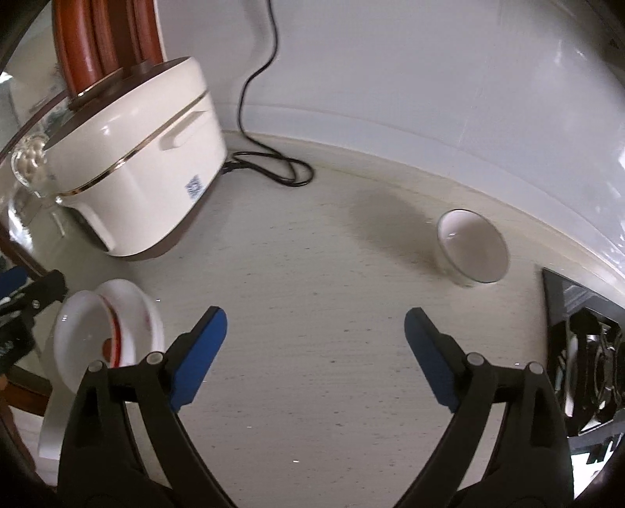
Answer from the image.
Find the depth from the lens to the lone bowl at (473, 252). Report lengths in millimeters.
287 mm
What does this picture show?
It shows a light-coloured kitchen counter seen past two dark gripper fingers with blue pads, with a white appliance and white dishes on the left, a small white bowl or cup on the right, and part of a stove at the right edge.
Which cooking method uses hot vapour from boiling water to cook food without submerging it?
Steaming
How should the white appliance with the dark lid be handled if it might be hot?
Unplug it, let it cool, and lift it by its side handles while keeping it level.
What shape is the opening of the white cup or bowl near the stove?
Its opening is round.
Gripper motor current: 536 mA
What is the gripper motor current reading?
The gripper motor current is 536 mA.
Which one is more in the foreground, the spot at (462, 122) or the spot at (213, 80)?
the spot at (462, 122)
